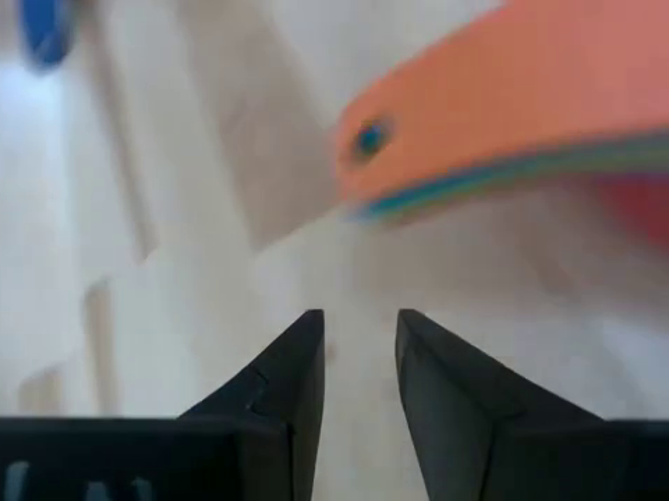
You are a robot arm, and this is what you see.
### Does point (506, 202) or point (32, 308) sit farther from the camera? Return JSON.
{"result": "point (32, 308)"}

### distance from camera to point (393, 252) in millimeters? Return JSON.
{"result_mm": 158}

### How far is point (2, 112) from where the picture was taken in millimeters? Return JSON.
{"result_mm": 280}

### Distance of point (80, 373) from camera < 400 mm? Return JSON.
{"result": true}

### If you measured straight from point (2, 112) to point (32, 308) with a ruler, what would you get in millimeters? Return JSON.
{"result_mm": 152}

